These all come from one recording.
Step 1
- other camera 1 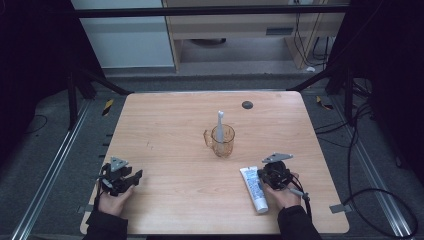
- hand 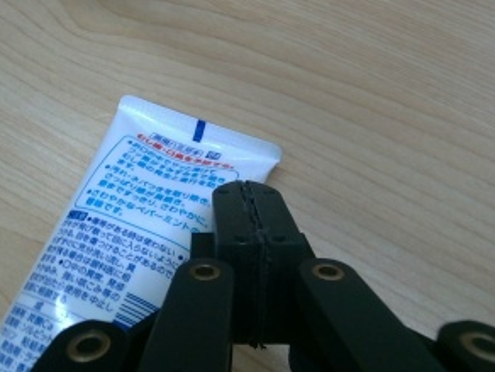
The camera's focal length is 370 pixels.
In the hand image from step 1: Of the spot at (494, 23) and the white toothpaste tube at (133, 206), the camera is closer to the white toothpaste tube at (133, 206).
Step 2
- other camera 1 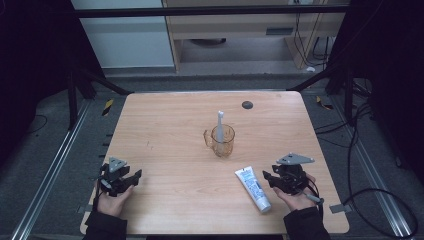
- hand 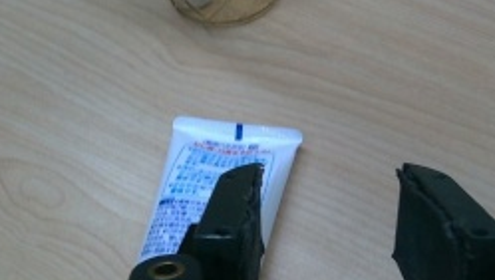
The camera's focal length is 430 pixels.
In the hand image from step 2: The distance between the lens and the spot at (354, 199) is 185 millimeters.
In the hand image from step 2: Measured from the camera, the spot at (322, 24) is 245 millimeters away.
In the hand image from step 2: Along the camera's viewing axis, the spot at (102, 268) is 184 millimeters out.
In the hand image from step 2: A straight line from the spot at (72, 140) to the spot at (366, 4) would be 176 millimeters long.
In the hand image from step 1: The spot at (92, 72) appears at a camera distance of 145 millimeters.
